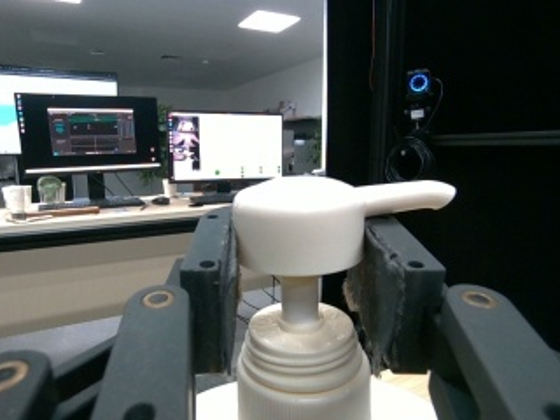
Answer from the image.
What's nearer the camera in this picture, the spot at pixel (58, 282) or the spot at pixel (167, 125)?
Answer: The spot at pixel (58, 282)
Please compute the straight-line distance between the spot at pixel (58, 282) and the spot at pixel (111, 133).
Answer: 0.75 m
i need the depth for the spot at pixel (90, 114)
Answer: 1.75 m
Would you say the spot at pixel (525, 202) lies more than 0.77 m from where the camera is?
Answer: Yes
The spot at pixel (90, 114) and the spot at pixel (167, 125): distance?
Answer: 0.36 m
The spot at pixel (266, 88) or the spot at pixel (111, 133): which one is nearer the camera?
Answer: The spot at pixel (111, 133)
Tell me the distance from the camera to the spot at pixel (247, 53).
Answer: 5.50 m
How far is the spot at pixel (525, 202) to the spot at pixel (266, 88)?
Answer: 5.77 m
